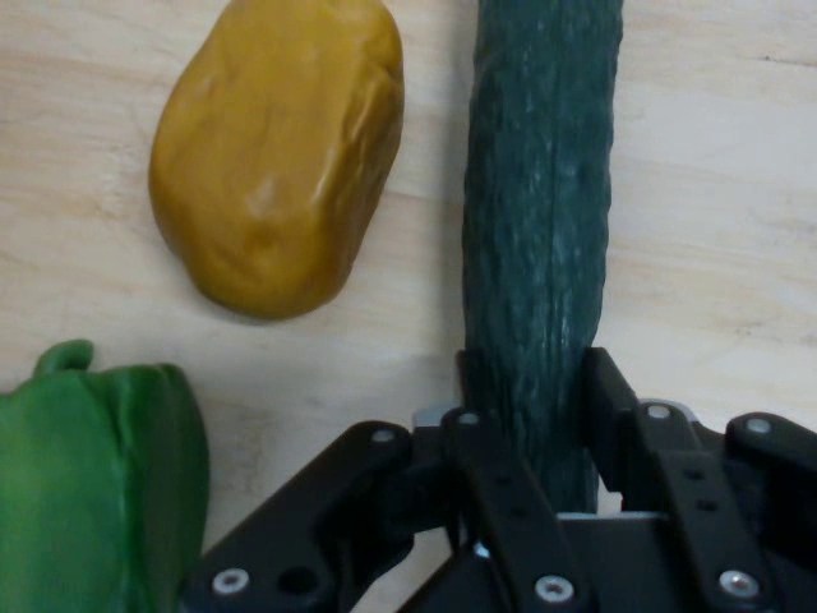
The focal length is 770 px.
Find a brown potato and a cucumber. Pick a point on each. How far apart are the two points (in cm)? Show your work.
Brown potato: pixel (276, 153), depth ≈ 19.1 cm
Cucumber: pixel (538, 254), depth ≈ 19.0 cm
Offset across the image ≈ 6.9 cm
Depth offset = 19.1 - 19.0 = 0.1 cm
Total distance = √(offset across the image² + depth offset²) = √(6.9² + 0.1²) = 6.9 cm
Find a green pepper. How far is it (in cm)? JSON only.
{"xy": [96, 485], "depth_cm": 16.5}
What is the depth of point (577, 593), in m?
0.09
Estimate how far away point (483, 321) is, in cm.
19.4
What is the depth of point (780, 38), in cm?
24.2
